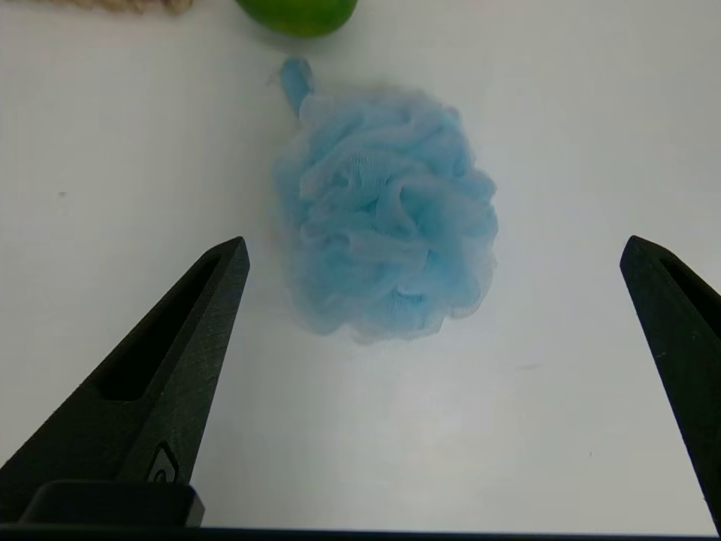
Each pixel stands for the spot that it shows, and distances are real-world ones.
(1) How far do you reckon pixel (36, 137) is from pixel (140, 278)?
Solution: 11.5 cm.
(2) Need to know the nearer one: pixel (36, 137) or pixel (322, 193).
Solution: Pixel (322, 193).
(3) Guess how far pixel (531, 444) is from the lens.
Solution: 34.0 cm.
(4) From pixel (562, 309), how far is pixel (172, 146)?
Solution: 29.4 cm.
(5) What depth would a depth sensor at the camera report for pixel (172, 146)?
Solution: 33.7 cm.
(6) What depth would a depth sensor at the camera report for pixel (562, 309)?
Solution: 34.0 cm.
(7) Distance of pixel (140, 278) from the lens?
Solution: 33.8 cm.
